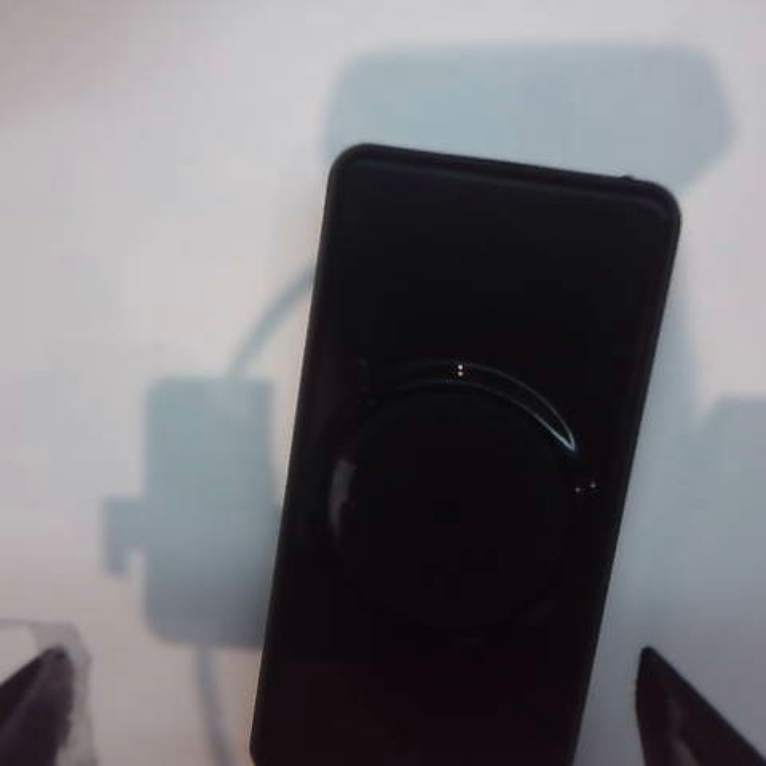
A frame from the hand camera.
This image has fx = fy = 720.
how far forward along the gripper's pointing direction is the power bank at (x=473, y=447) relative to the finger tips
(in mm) About 57 mm, forward only.
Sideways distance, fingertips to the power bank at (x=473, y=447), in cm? 1.9 cm to the right.
